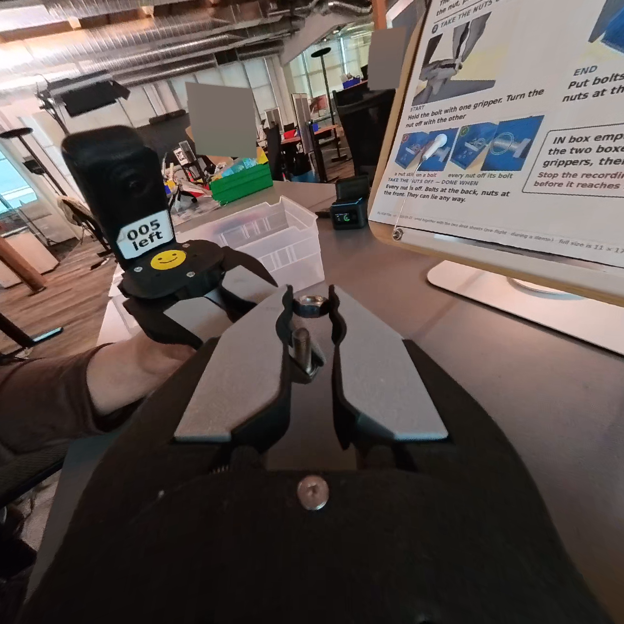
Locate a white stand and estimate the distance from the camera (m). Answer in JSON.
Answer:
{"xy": [478, 286], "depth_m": 0.306}

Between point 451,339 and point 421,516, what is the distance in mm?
246

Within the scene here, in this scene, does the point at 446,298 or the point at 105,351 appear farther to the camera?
the point at 446,298

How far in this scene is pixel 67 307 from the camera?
2.94m

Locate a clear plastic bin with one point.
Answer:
(270, 236)

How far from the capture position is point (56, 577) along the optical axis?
43mm

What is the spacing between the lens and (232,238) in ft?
1.70

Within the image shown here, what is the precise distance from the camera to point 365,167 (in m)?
1.62

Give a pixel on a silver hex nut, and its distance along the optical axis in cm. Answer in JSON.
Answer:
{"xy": [309, 305], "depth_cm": 12.7}

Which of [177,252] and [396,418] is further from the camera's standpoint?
[177,252]

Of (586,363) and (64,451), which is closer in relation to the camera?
(586,363)

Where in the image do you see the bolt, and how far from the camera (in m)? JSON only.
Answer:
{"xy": [300, 347], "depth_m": 0.137}

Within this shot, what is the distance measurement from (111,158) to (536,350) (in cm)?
33.8

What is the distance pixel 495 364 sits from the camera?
0.746 feet

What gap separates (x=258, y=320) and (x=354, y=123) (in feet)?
5.58

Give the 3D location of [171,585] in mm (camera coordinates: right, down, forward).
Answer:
(-21, 41, 39)

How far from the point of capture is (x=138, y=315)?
0.550ft

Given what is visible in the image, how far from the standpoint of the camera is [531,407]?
0.19 m

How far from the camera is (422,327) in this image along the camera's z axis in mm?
284

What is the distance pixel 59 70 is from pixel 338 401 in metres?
6.71

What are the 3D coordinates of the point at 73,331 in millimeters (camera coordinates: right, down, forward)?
(-2184, 183, 2401)
